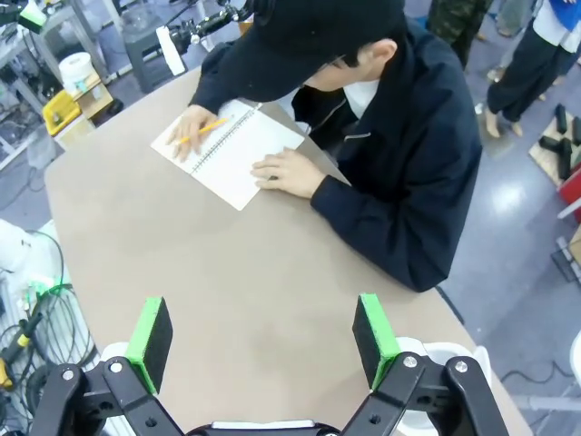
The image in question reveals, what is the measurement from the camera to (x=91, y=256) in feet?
2.09

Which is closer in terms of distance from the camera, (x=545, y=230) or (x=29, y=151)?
(x=545, y=230)

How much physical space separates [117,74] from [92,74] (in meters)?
0.42

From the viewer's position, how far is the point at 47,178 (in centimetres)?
74.6

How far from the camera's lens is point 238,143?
2.362 ft

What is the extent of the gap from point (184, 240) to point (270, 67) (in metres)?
0.41

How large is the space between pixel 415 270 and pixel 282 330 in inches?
9.61

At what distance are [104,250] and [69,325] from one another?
279 millimetres

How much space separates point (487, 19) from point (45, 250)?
334.9 cm

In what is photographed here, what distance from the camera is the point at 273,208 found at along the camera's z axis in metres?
0.65

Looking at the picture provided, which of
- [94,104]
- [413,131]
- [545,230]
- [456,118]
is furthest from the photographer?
[94,104]

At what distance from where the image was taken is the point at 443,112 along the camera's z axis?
423mm

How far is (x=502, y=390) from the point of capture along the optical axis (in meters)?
0.46

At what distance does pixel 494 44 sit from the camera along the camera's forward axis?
78.40 inches

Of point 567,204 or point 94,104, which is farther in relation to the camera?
point 94,104

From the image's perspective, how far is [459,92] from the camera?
419 millimetres

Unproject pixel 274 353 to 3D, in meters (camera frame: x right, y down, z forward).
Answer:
(-0.031, 0.219, 0.529)

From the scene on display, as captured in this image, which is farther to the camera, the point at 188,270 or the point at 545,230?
the point at 545,230

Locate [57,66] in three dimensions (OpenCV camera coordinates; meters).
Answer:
(-1.558, -1.042, 1.602)

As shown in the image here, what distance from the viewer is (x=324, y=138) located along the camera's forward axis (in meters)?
0.73

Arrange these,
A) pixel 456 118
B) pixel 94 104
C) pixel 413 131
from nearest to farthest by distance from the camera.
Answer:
pixel 456 118, pixel 413 131, pixel 94 104

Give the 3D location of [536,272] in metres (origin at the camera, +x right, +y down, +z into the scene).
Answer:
(1.252, 0.246, 1.362)

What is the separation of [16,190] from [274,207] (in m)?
2.19
